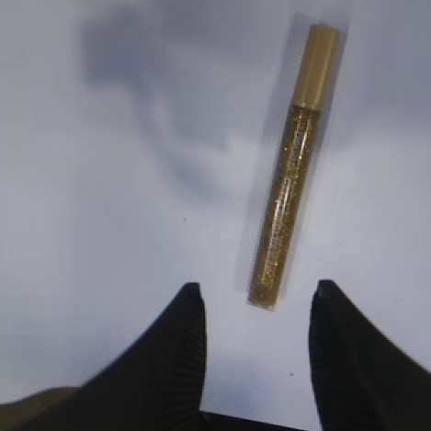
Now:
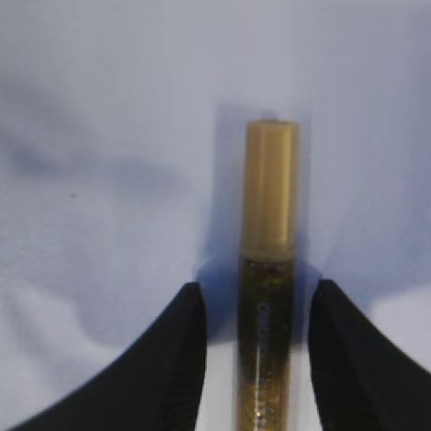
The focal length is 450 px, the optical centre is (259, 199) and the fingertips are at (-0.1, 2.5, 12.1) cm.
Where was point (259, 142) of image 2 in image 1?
[315, 40]
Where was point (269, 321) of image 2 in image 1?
[300, 143]
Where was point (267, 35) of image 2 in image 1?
out of view
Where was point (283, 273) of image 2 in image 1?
[313, 118]
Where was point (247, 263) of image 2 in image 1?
[294, 107]
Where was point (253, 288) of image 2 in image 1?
[294, 123]
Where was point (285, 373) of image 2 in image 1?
[303, 179]
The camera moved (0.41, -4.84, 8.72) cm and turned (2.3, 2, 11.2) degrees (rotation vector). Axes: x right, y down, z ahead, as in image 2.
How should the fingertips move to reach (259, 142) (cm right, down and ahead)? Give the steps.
Match in image 1: (315, 40)
Lens distortion: small
Without the rotation = (315, 40) rotated by (-2.3, -2, -11.2) degrees = (269, 54)
Shift in y = 54 - 142 = -88 px
Pixels from centre = 54 - 199 = -145 px
Depth = (focal length * move down - pixels from centre * move ahead) / shift = (450 * (-4.84) - (-145) * 8.72) / (-88) = (-2178 - (-1264.4)) / (-88) = -913.6 / (-88) = 10.4 cm
Right of the camera = (x - centre x) * depth / focal length = (259 - 259) * 10.4 / 450 = 0.0 cm
Down from the camera = (y - centre y) * depth / focal length = (142 - 199) * 10.4 / 450 = -1.3 cm
Offset = (right, down, depth) - fingertips = (0.0, -1.3, 10.4) - (-0.1, 2.5, 12.1) = (0.1, -3.8, -1.7) cm
If I closed now, would that point be between the fingertips? no
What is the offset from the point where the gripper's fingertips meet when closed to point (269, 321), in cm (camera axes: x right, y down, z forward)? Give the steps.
Match in image 1: (300, 143)
Lens distortion: small
Without the rotation = (300, 143) rotated by (-2.3, -2, -11.2) degrees = (274, 156)
Shift in y = 156 - 321 = -165 px
Pixels from centre = 156 - 199 = -43 px
Depth = (focal length * move down - pixels from centre * move ahead) / shift = (450 * (-4.84) - (-43) * 8.72) / (-165) = (-2178 - (-374.96)) / (-165) = -1803.04 / (-165) = 10.9 cm
Right of the camera = (x - centre x) * depth / focal length = (269 - 259) * 10.9 / 450 = 0.2 cm
Down from the camera = (y - centre y) * depth / focal length = (321 - 199) * 10.9 / 450 = 3.0 cm
Offset = (right, down, depth) - fingertips = (0.2, 3.0, 10.9) - (-0.1, 2.5, 12.1) = (0.3, 0.5, -1.2) cm
If I closed now, would that point be between the fingertips? yes
